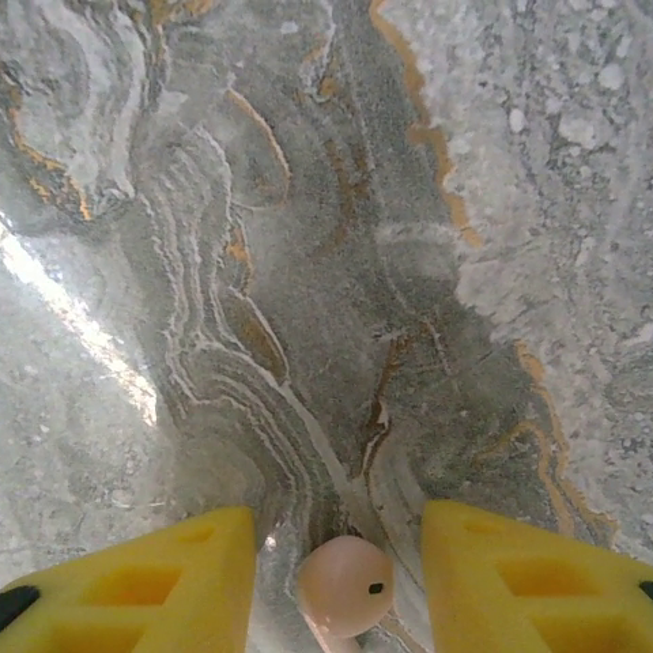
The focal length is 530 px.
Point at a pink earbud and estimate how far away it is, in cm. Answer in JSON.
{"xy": [347, 577], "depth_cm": 8.7}
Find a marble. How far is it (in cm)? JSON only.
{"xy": [323, 264], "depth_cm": 8.0}
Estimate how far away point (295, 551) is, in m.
0.096
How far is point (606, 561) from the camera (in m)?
0.068
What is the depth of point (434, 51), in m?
0.071
